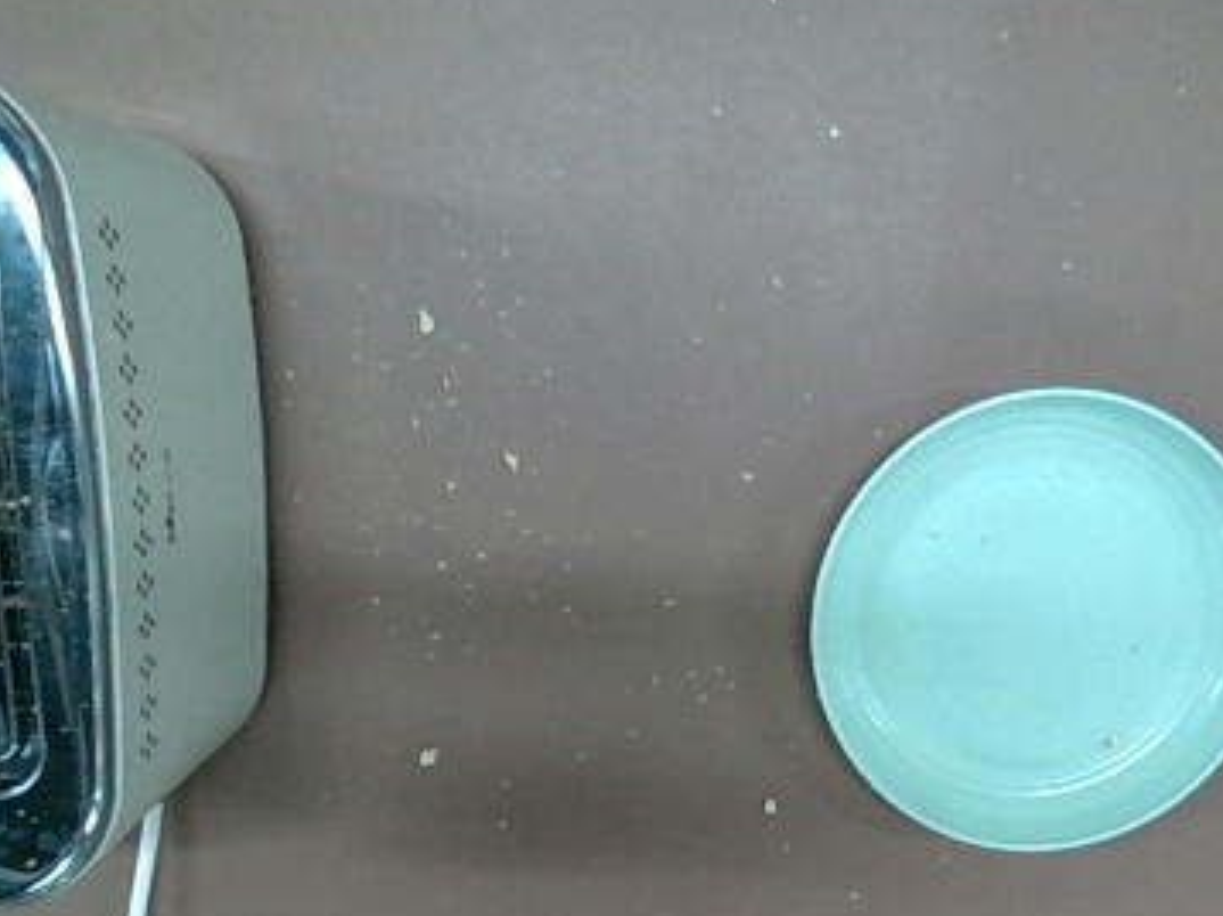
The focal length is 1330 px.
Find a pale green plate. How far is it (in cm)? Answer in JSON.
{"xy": [1043, 596], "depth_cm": 57.0}
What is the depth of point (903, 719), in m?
0.579
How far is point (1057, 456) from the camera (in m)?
0.555
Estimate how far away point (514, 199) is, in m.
0.531
